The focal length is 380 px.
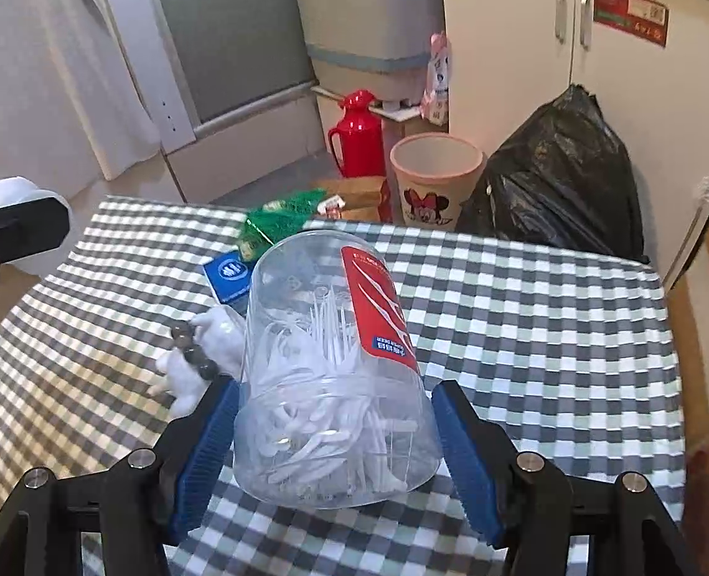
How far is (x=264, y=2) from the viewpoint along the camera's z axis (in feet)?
3.25

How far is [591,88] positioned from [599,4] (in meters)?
0.18

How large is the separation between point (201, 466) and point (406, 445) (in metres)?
0.05

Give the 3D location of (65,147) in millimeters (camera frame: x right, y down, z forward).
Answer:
(-853, -418, 847)

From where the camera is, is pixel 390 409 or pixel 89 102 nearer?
pixel 390 409

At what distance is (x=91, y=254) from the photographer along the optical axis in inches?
13.82

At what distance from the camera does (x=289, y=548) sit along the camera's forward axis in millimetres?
157

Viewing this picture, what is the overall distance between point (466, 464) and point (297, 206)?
216mm

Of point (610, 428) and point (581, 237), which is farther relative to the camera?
point (581, 237)

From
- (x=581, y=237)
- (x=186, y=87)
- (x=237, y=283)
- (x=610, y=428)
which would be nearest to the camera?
(x=610, y=428)

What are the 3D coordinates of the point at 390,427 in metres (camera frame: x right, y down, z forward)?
(0.009, 0.034, 0.089)

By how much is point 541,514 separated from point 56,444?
0.973 ft

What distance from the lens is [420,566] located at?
145 mm

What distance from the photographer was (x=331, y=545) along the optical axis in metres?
0.16

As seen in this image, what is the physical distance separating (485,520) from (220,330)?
17.2 centimetres

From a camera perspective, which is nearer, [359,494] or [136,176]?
[359,494]

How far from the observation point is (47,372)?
247 mm

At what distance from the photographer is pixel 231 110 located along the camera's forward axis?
1196mm

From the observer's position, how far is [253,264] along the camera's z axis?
0.27 metres

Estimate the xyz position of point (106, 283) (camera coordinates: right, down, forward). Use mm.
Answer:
(-235, -3, 312)

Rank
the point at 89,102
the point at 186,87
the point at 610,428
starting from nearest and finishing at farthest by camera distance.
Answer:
the point at 610,428 < the point at 89,102 < the point at 186,87

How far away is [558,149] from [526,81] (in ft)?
0.70

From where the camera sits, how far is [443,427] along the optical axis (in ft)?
0.32
